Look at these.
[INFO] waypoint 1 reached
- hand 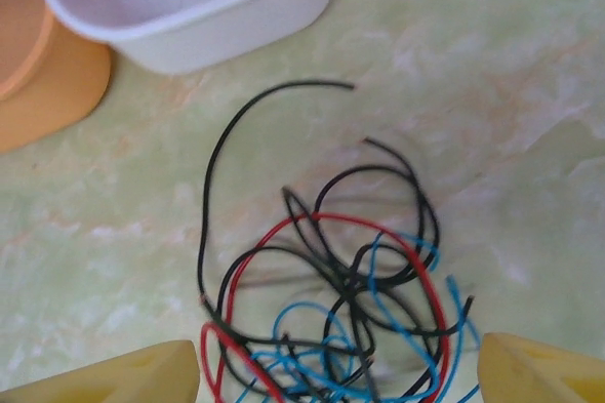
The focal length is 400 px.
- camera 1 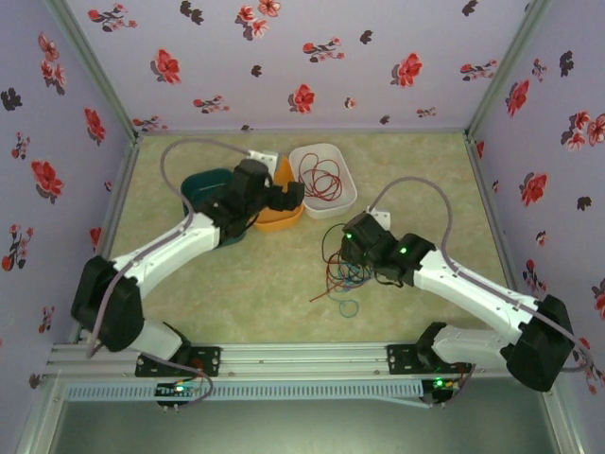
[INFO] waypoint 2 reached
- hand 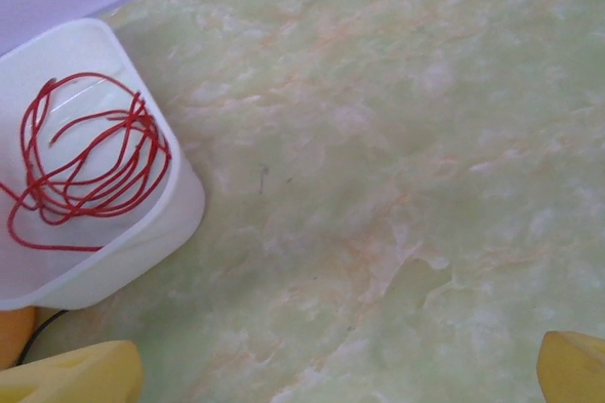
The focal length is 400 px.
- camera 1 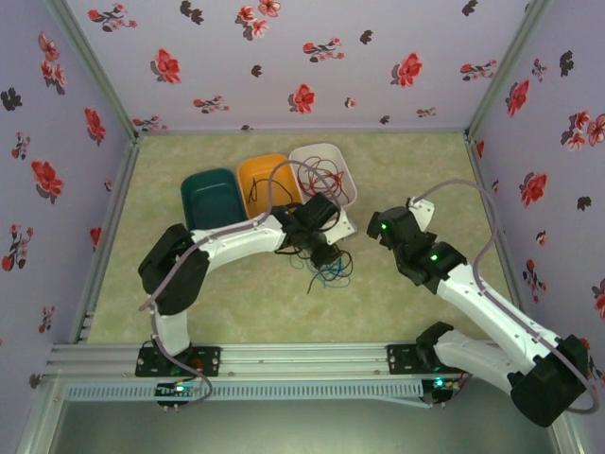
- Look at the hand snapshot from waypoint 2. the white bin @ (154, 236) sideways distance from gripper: 0.119 meters to the left.
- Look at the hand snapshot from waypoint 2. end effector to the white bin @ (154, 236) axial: 0.160 meters.
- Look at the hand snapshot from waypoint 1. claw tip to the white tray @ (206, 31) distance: 0.185 meters.
